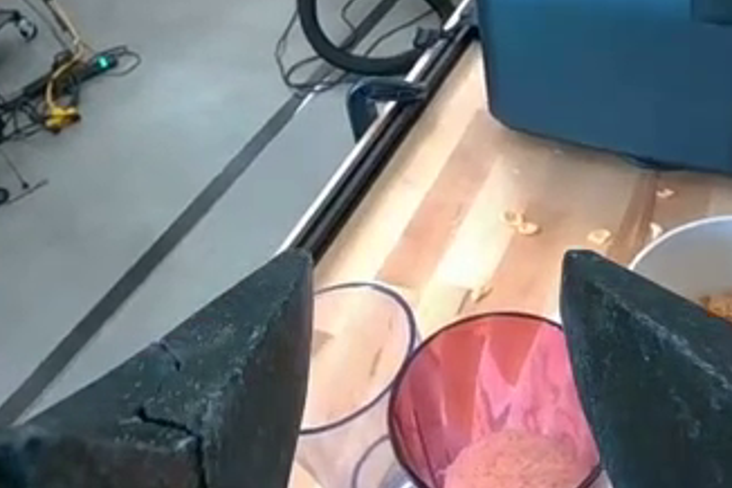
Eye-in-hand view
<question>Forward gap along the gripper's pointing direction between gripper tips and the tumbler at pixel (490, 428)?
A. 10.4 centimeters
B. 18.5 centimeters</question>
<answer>B</answer>
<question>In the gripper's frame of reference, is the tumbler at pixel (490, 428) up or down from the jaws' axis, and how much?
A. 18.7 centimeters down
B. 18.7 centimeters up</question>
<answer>A</answer>
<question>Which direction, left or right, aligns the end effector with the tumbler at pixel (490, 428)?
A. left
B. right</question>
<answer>B</answer>
